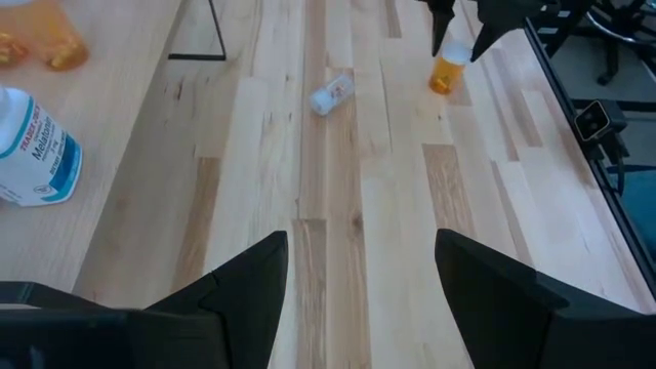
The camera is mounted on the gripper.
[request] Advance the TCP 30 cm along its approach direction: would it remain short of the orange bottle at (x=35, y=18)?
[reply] No
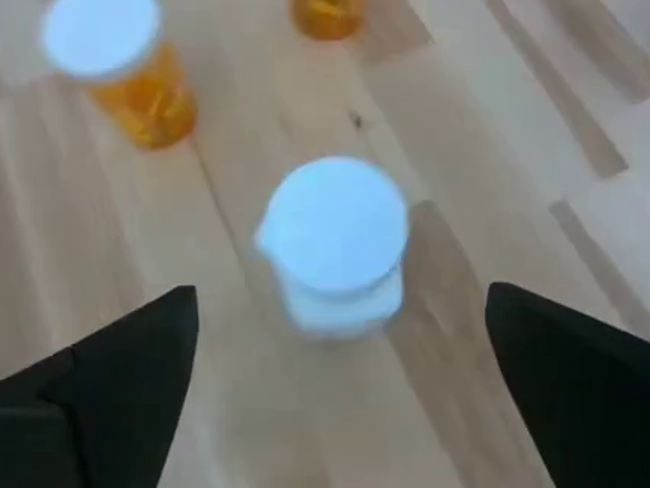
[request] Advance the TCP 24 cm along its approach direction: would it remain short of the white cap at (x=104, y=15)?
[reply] No
